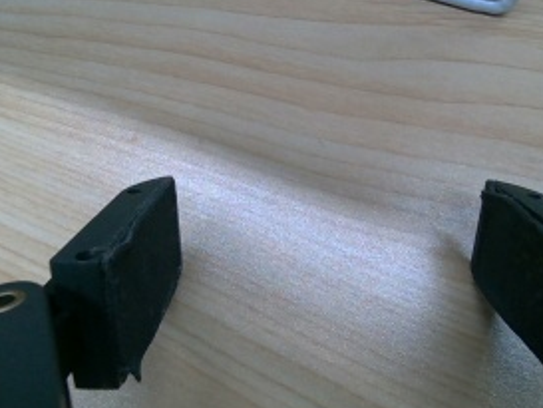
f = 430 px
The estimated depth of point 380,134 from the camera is 12 centimeters.
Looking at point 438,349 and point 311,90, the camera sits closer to point 438,349.
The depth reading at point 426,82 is 13 centimeters.
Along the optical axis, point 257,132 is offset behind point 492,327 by 3 centimeters.
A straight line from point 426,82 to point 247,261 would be 8 centimeters long.
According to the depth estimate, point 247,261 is 11 centimeters from the camera.
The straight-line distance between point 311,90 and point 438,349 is 8 centimeters.
